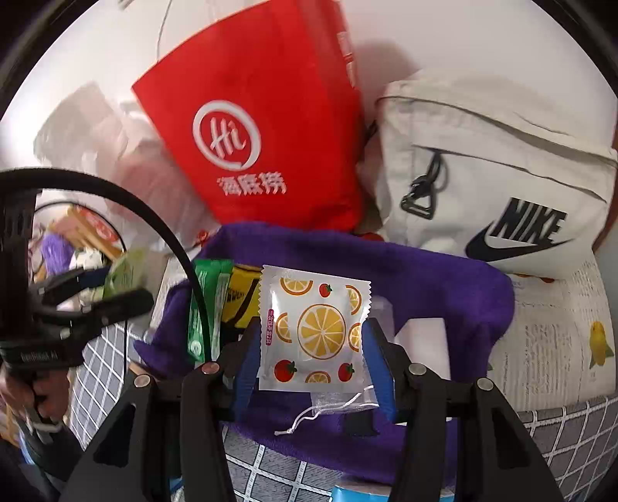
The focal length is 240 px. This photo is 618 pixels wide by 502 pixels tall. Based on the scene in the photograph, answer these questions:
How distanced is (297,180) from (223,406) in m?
0.215

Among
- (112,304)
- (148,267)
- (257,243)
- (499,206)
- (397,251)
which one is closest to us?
(112,304)

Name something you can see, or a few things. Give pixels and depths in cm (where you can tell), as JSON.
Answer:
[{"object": "string", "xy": [350, 401]}, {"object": "green sachet", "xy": [214, 291], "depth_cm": 23.7}, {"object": "beige Nike bag", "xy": [502, 173], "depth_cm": 14.7}, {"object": "yellow-black packet", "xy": [241, 297], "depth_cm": 25.1}, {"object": "grey checked cloth", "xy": [559, 443]}, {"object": "white block", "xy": [425, 340], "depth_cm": 15.2}]

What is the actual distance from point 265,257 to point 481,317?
0.249 meters

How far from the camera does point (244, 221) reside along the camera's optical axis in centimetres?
31.4

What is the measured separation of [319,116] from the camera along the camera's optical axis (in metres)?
0.170

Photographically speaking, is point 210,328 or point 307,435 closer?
point 307,435

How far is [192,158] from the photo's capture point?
0.809 ft

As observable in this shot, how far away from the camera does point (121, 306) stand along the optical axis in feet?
0.358

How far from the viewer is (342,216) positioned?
26.0 cm

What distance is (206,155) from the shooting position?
235 millimetres

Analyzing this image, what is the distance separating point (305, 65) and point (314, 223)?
175 millimetres

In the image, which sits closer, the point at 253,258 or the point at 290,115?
the point at 290,115

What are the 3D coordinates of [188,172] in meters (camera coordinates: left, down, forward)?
(0.170, -0.122, 0.272)

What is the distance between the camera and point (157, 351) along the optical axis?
0.691 ft

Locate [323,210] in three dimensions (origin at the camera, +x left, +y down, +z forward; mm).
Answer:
(-11, -57, 257)

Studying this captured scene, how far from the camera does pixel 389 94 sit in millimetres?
169

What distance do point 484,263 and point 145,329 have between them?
0.426 metres
